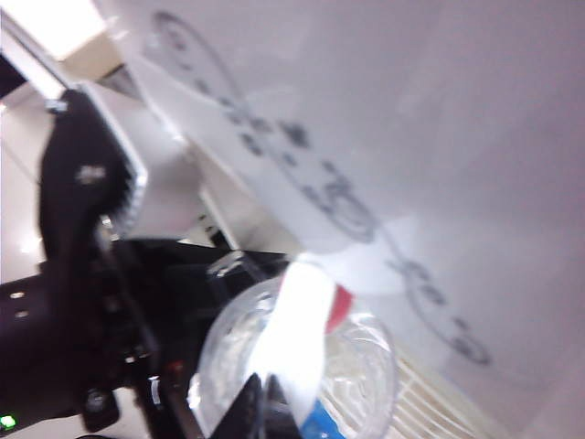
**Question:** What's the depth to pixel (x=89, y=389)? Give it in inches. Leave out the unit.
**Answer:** 6.1

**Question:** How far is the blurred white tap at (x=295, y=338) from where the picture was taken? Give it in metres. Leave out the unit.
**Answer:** 0.108

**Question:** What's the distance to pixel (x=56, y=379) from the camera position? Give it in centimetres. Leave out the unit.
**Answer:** 15.0

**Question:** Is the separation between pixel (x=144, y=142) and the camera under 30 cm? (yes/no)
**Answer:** yes

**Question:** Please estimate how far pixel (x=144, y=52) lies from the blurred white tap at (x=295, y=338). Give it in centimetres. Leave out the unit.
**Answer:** 8.0

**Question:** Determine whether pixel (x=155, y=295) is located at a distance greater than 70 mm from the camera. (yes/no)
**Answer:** yes

